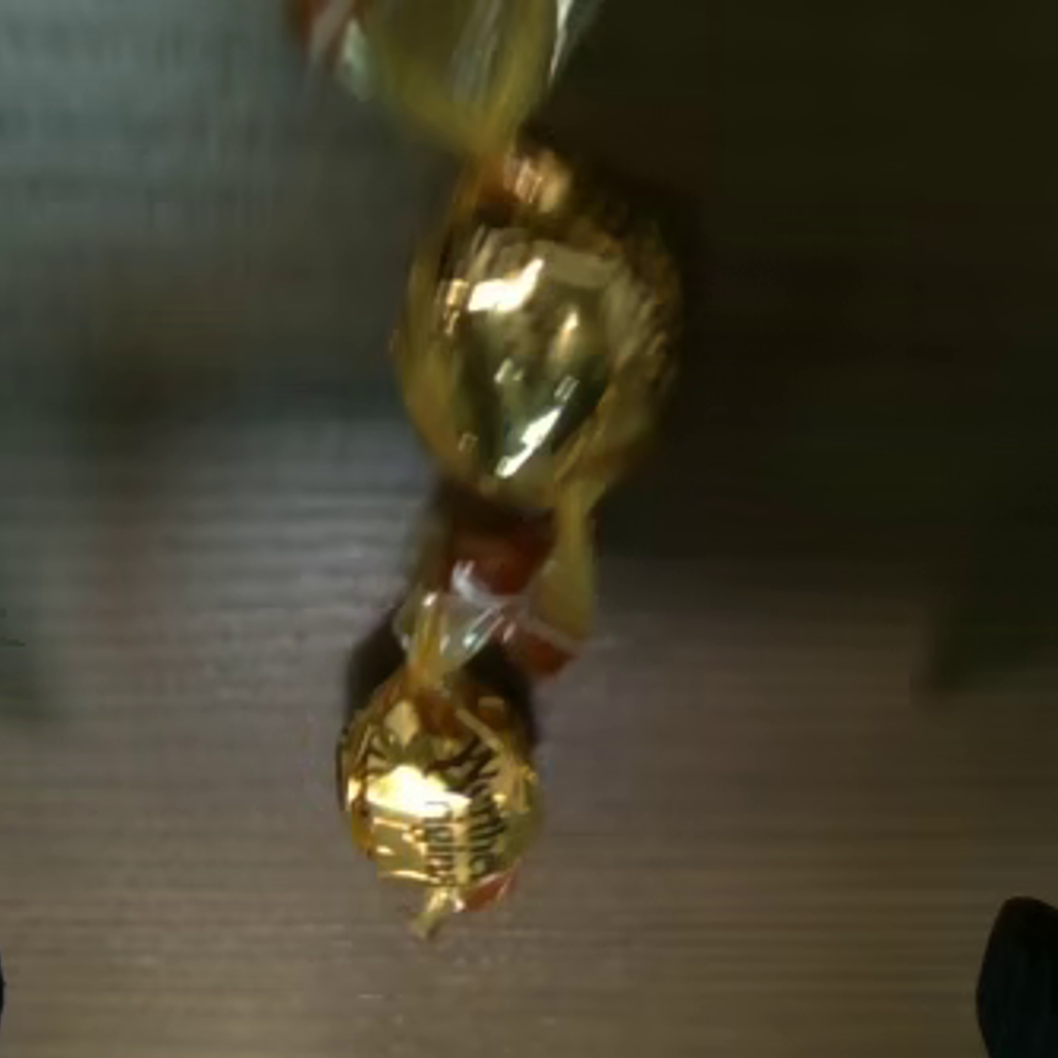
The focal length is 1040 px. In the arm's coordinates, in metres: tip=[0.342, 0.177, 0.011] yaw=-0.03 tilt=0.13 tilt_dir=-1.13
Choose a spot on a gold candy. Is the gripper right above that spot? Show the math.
Gold candy: at (543, 289)
Going straight down, the gripper lands at: (497, 834)
Error right in the image ≈ 0.003 m
Error up in the image ≈ 0.055 m
Image right, in the arm's axes = (cos(yaw), sin(yaw)) = (cos(-0.03), sin(-0.03)) = (1.000, -0.030)
Image up, in the arm's axes = (-sin(yaw), cos(yaw)) = (0.030, 1.000)
Move = error right · image right + error up · image up = 0.003 · (1.000, -0.030) + 0.055 · (0.030, 1.000) = (0.005, 0.055) m
Target = tip + move = (0.342, 0.177) + (0.005, 0.055) = (0.347, 0.232) m
Distance to move = √(0.005² + 0.055²) = 0.055 m
Lined up (within 0.02 m)? 0.055 ≥ 0.02, so no
